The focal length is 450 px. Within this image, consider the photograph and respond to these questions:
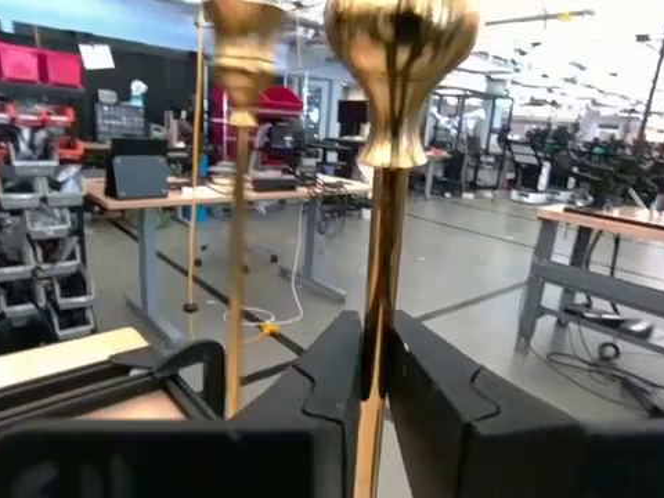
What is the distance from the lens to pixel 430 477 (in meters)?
0.072

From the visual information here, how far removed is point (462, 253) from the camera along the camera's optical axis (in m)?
4.159

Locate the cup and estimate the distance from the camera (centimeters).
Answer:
[399, 56], 7.8 centimeters

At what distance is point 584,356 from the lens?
2455mm

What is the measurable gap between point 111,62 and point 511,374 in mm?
3843

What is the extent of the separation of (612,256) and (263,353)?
7.090 ft

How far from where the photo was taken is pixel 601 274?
217.6 centimetres

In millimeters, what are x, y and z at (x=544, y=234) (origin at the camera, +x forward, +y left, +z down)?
(2328, -1102, -75)

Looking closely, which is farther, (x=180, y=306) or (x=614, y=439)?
(x=180, y=306)

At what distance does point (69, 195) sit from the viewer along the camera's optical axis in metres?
1.746

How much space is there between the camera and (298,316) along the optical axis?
264.8 cm

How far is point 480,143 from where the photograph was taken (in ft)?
17.450

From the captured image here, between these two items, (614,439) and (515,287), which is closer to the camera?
(614,439)

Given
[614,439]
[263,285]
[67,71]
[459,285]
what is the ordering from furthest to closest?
[459,285], [263,285], [67,71], [614,439]

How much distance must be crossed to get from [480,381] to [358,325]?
1.25 inches

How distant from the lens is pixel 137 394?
52.4cm

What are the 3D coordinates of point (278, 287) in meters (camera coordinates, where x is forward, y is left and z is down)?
(3.059, 0.367, 0.261)

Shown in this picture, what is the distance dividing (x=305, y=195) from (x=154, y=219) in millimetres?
820
